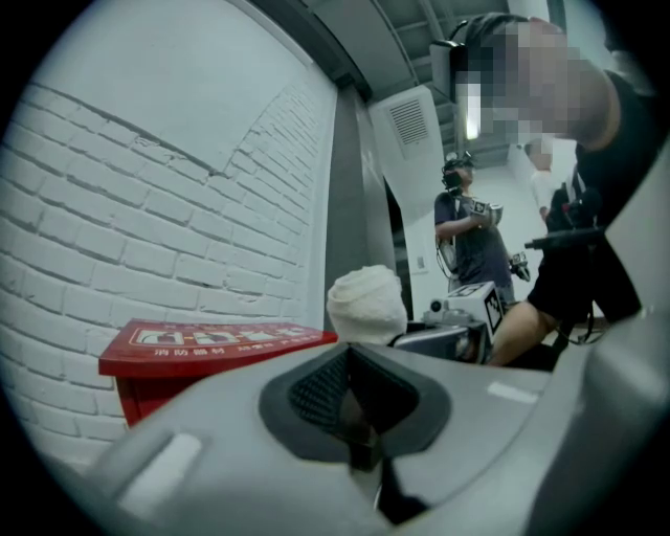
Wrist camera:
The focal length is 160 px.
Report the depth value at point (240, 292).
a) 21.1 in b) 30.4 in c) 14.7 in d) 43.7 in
c
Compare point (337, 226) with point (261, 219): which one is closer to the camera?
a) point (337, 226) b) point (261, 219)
b
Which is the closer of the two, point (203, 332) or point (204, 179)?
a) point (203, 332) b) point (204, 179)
a
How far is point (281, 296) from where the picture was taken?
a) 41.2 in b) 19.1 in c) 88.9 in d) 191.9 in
b
